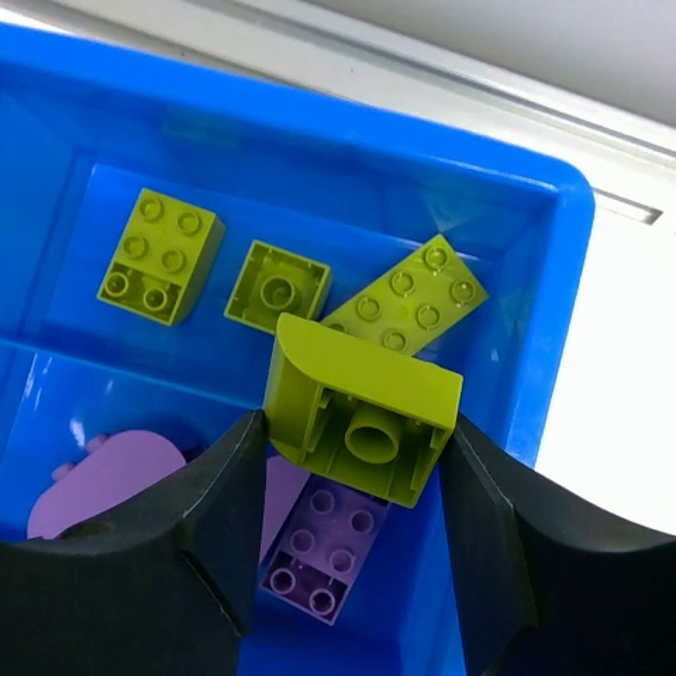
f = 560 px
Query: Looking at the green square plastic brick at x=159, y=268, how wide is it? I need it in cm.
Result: 3.4
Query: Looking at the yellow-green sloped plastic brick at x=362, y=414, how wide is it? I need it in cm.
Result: 4.6
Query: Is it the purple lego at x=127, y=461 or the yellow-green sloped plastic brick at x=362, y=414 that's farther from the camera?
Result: purple lego
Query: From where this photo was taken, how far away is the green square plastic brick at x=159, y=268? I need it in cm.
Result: 20.9
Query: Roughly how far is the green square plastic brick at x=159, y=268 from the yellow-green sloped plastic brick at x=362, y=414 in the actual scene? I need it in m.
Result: 0.116
